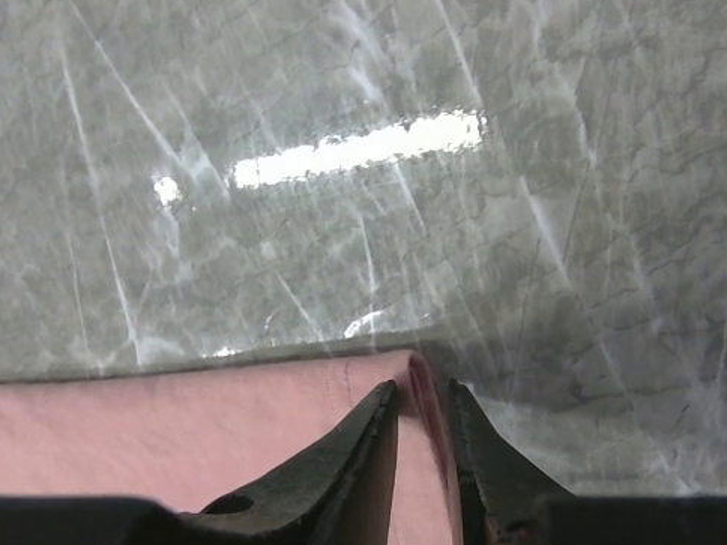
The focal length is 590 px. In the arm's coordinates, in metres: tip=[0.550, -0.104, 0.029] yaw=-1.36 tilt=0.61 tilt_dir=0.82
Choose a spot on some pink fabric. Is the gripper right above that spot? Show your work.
Pink fabric: pixel (177, 439)
Spot straight below the gripper: (437, 377)
Error right in the image ≈ -0.097 m
Error up in the image ≈ -0.041 m
Image right, in the arm's axes = (cos(yaw), sin(yaw)) = (cos(-1.36), sin(-1.36)) = (0.209, -0.978)
Image up, in the arm's axes = (-sin(yaw), cos(yaw)) = (0.978, 0.209)
Move = error right · image right + error up · image up = -0.097 · (0.209, -0.978) + (-0.041) · (0.978, 0.209) = (-0.060, 0.086) m
Target = tip + move = (0.550, -0.104) + (-0.060, 0.086) = (0.490, -0.018) m
Length of the move = √((-0.060)² + 0.086²) = 0.105 m
Lined up (within 0.02 m)? 0.105 ≥ 0.02, so no
